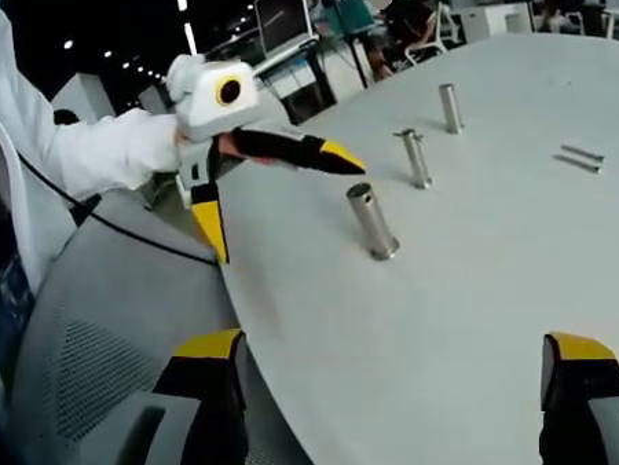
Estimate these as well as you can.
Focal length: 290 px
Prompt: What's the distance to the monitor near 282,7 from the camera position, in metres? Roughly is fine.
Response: 0.68 metres

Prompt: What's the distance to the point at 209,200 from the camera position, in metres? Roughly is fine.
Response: 0.20 metres

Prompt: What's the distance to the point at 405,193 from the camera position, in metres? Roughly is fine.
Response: 0.28 metres

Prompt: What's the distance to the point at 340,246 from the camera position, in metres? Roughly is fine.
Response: 0.27 metres

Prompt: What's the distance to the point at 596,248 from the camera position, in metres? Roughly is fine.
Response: 0.13 metres

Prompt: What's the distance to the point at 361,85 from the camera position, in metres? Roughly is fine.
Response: 2.03 metres

